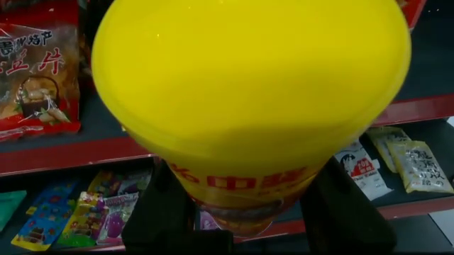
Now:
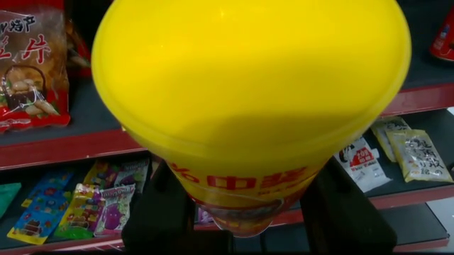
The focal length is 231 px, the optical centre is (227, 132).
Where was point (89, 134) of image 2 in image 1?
[97, 141]
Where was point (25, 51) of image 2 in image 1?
[42, 63]
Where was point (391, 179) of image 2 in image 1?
[392, 189]
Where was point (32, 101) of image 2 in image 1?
[45, 109]
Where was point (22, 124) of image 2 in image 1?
[35, 131]
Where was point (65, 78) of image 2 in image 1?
[77, 88]
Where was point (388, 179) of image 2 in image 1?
[389, 189]
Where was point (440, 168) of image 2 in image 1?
[441, 179]
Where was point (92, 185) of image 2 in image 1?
[96, 194]
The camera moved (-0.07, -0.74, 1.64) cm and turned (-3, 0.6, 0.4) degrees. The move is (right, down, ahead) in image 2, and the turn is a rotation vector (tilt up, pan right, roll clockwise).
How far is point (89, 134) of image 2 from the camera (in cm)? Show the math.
Match in image 1: (97, 141)
Lens distortion: small
Corrected for the turn = (97, 141) rotated by (3, -0.6, -0.4) degrees = (94, 130)
Parallax in x = 94 - 89 = 5 px, too small to triangulate
Depth ≈ 35.0 cm
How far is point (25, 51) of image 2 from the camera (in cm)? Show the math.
Match in image 1: (42, 63)
Lens distortion: small
Corrected for the turn = (42, 63) rotated by (3, -0.6, -0.4) degrees = (34, 50)
Parallax in x = 34 - 25 = 9 px, too small to triangulate
Depth ≈ 37.3 cm
